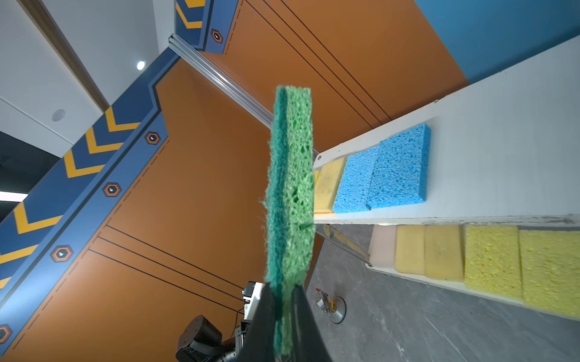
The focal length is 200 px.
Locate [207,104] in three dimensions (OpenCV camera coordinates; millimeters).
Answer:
(-303, -266, 817)

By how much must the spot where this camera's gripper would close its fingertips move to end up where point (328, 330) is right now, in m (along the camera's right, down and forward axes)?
(0.151, 0.428, 0.573)

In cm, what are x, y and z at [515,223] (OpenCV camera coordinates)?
(21.4, 4.2, 18.7)

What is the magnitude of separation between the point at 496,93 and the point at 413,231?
14.08 inches

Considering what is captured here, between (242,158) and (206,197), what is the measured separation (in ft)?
0.676

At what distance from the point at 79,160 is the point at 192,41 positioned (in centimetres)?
53.1

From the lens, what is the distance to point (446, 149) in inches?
10.67

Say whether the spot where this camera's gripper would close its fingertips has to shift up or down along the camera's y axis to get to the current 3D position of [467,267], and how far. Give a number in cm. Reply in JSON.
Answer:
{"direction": "down", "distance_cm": 12.0}

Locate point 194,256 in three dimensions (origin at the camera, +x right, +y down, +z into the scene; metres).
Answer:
(-0.316, 0.270, 0.724)

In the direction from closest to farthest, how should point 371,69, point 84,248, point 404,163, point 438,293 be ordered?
point 404,163 < point 438,293 < point 371,69 < point 84,248

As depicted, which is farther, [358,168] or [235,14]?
[235,14]

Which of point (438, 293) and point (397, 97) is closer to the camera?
point (438, 293)

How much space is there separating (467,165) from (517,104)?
8.0cm

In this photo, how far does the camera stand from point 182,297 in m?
0.691

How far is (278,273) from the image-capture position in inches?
3.23

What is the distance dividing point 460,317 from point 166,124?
972 millimetres

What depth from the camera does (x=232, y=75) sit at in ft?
2.683

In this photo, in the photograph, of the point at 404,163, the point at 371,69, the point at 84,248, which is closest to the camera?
the point at 404,163

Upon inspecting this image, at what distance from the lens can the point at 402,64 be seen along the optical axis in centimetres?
51.2

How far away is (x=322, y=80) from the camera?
65.5 cm

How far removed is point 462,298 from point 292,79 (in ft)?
2.354

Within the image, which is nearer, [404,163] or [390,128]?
[404,163]

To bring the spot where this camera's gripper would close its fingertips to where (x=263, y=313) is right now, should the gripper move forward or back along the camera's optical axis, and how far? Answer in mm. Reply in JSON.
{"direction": "back", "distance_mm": 22}

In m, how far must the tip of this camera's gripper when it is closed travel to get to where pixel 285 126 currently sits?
0.072

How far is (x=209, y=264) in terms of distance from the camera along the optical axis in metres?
0.743

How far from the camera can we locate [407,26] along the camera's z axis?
444 mm

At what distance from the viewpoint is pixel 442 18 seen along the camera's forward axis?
1.330 ft
